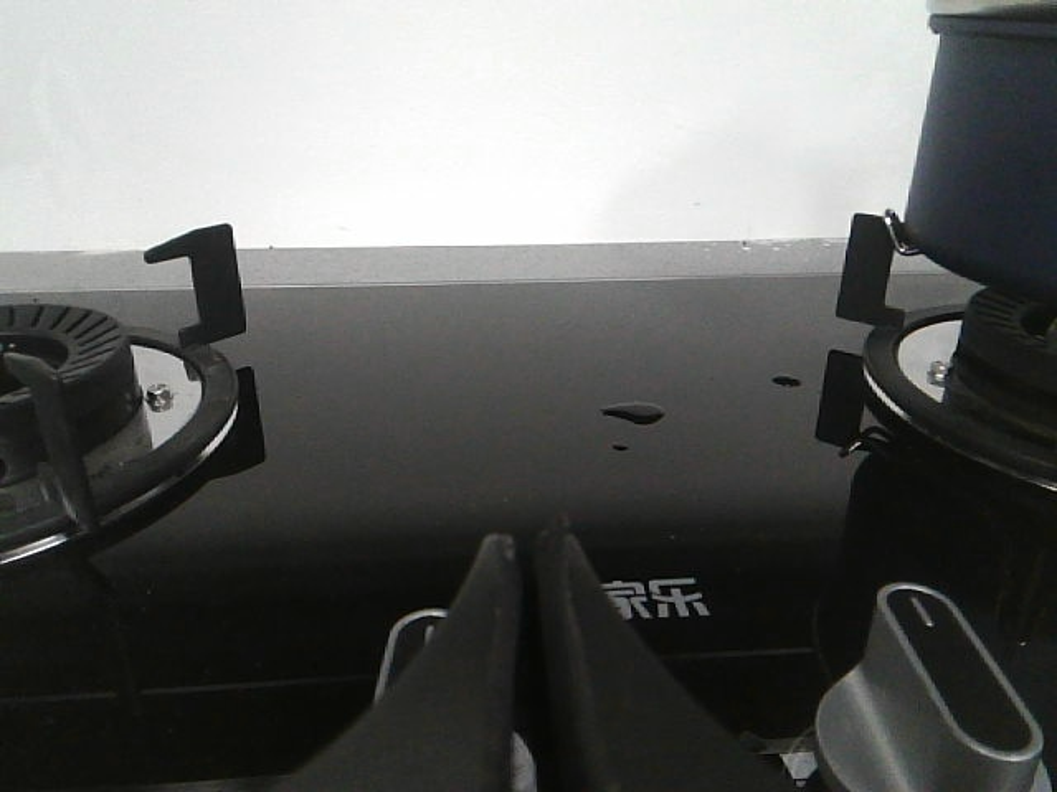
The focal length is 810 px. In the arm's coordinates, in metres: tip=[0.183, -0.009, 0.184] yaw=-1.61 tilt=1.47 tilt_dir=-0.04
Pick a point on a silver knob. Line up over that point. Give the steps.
Silver knob: at (924, 693)
Where the gripper would land: below the image
Gap right in the image: about 0.074 m
Gap up in the image: about 0.019 m
Image right, in the arm's axes = (cos(yaw), sin(yaw)) = (cos(-1.61), sin(-1.61)) = (-0.039, -0.999)
Image up, in the arm's axes = (-sin(yaw), cos(yaw)) = (0.999, -0.039)
Move = gap right * image right + gap up * image up = 0.074 * (-0.039, -0.999) + 0.019 * (0.999, -0.039) = (0.016, -0.075) m
Goal = tip + move = (0.183, -0.009) + (0.016, -0.075) = (0.199, -0.084) m
Distance to move = sqrt(0.016^2 + (-0.075)^2) = 0.077 m
Lined up before moving (within 0.02 m)? 0.077 >= 0.02, so no
